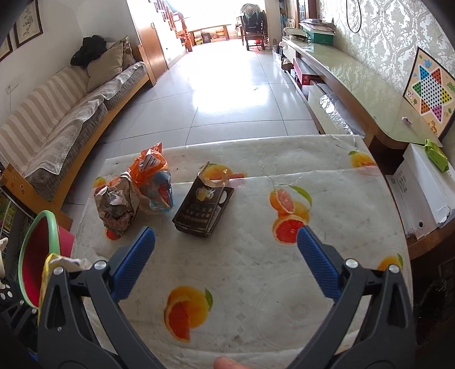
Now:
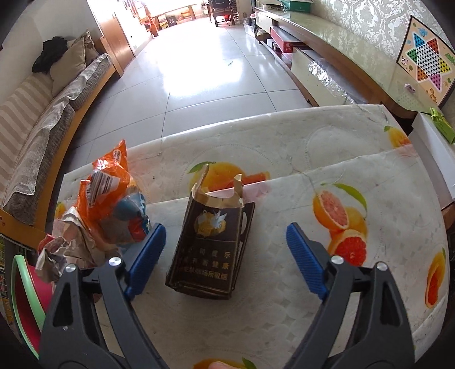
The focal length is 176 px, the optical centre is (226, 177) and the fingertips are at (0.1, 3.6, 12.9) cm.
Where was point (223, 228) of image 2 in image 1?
[211, 197]
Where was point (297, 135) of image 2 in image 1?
[272, 153]
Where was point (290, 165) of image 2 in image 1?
[262, 171]
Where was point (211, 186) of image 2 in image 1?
[211, 177]
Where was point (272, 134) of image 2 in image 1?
[255, 151]
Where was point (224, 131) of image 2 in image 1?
[226, 146]
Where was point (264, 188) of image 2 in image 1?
[242, 182]
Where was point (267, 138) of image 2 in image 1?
[252, 153]
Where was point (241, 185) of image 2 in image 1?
[226, 177]
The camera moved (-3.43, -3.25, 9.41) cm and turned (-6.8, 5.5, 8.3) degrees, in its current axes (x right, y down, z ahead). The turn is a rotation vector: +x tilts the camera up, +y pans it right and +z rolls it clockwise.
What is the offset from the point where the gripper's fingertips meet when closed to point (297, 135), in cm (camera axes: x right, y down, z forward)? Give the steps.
Same point in image 1: (272, 153)
Lens distortion: too large to triangulate
Depth: about 16.2 cm
Right of the camera: about 7.1 cm
Down from the camera: about -4.3 cm
From the fingertips = (right, down, depth) - fingertips = (7.1, -4.3, 16.2) - (0.1, 3.6, 12.9) = (7.0, -7.9, 3.3) cm
Between the fingers? no
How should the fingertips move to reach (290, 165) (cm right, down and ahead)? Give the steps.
Same point in image 1: (262, 171)
Lens distortion: small
Without the rotation = (262, 171) rotated by (6.8, -5.5, -8.3) degrees = (242, 146)
Parallax in x = 242 - 290 = -48 px
Pixels from centre = 242 - 226 = 16 px
Depth = (focal length * move right - pixels from centre * move ahead) / parallax = (176 * (-3.43) - 16 * 9.41) / (-48) = (-603.68 - 150.56) / (-48) = -754.24 / (-48) = 15.7 cm
Right of the camera: about 6.0 cm
Down from the camera: about -1.2 cm
From the fingertips = (right, down, depth) - fingertips = (6.0, -1.2, 15.7) - (0.1, 3.6, 12.9) = (5.9, -4.8, 2.8) cm
Between the fingers? no
